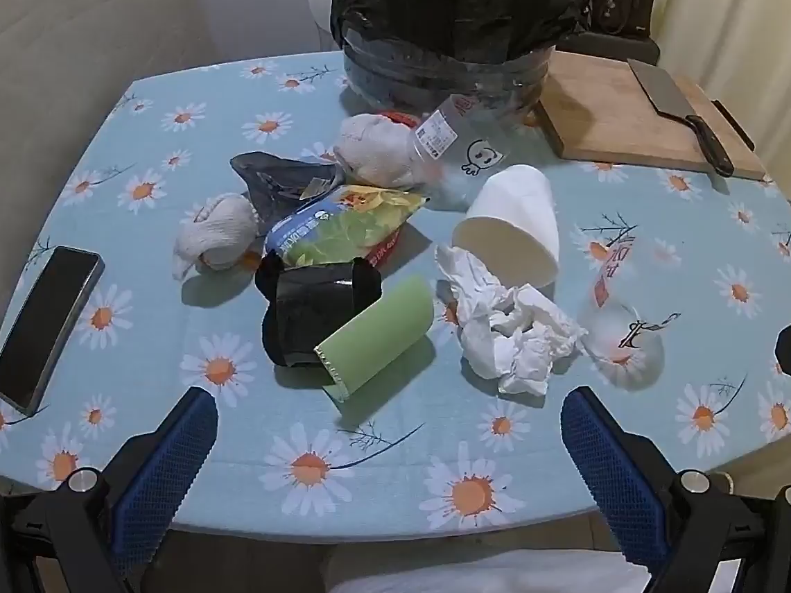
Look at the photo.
If a cursor moved straight across the picture from left to right, would it pass the tipped white paper cup before the cleaver? -> Yes
Moving the cleaver and the black liner only sideways so that one eclipses the other as seen from the camera, which does the eclipsing, the black liner or the cleaver? -> The black liner
If I want a cropped picture showing the cleaver without the tipped white paper cup, should I cut from the right or left side? -> Left
Scanning the photo from left to right, which object comes up first: the phone or the black liner? -> The phone
Which way should I slide the crop box to centre the phone, right or left? -> Left
